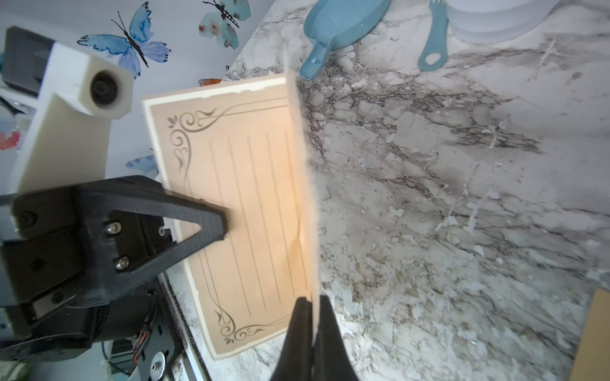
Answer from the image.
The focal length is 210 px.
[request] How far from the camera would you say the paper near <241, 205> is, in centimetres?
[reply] around 12.3 cm
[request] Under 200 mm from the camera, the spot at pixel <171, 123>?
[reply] yes
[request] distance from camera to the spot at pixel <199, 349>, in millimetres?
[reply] around 278 mm
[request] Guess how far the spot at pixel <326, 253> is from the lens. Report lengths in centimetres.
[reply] around 23.9 cm
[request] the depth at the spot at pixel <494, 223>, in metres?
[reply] around 0.180 m
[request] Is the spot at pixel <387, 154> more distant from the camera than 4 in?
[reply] yes
